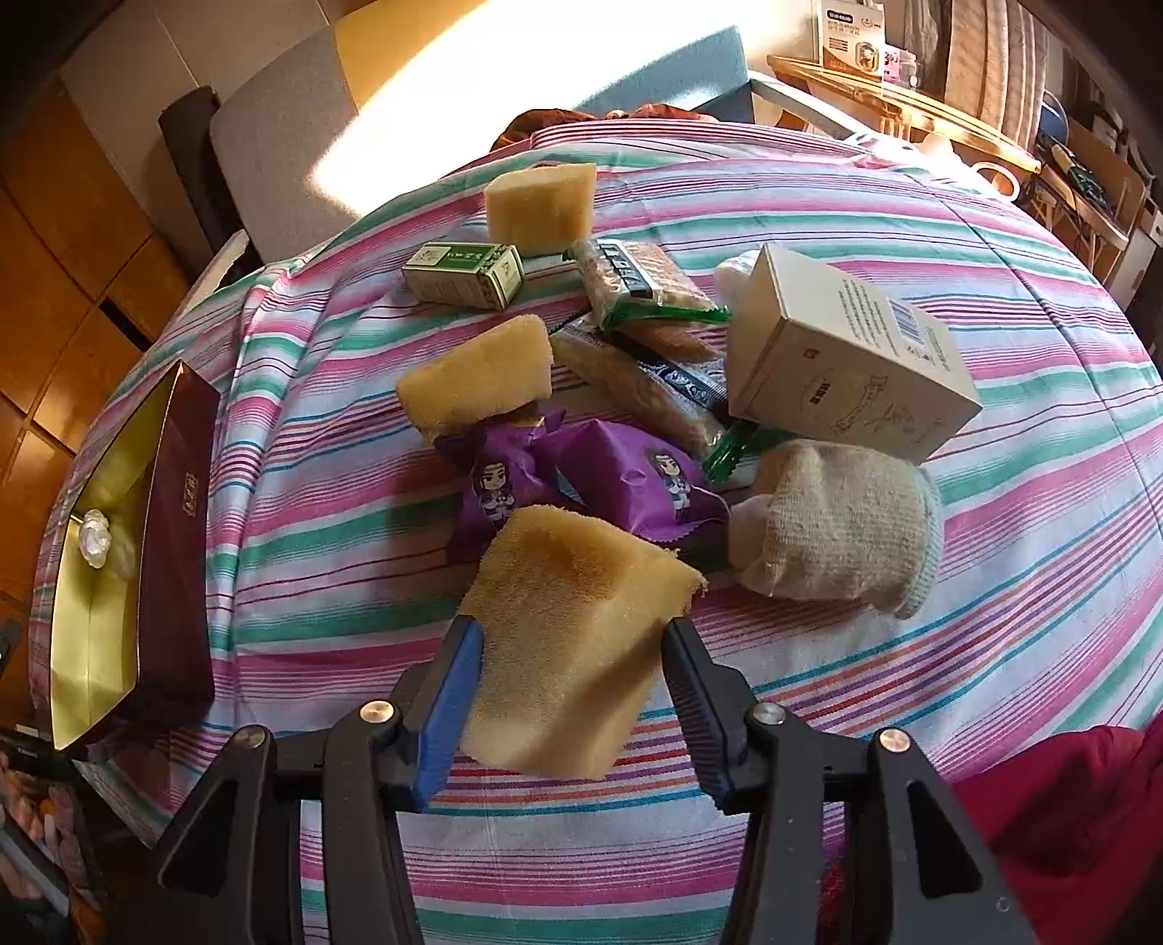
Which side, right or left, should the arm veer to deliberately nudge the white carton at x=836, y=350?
right
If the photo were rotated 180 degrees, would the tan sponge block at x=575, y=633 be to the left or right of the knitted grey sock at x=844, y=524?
right
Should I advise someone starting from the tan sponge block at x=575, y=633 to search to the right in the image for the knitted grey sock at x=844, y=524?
yes
